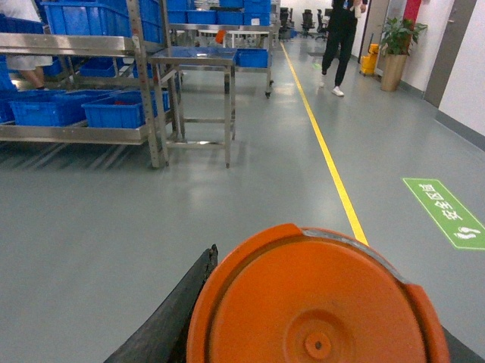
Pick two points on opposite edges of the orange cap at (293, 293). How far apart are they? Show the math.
True size ≈ 5.1 cm
Endpoints: (200, 293), (426, 293)
Apparent size = 426 - 200 = 226 px
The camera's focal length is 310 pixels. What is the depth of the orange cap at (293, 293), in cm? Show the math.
Depth = focal length · true size / apparent size = 310 · 5.1 / 226 = 7.0 cm
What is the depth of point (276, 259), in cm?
6.9
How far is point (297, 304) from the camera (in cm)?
6.8
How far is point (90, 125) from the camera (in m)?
2.035
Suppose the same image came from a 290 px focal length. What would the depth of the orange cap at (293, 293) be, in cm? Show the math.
Depth = focal length · true size / apparent size = 290 · 5.1 / 226 = 6.5 cm
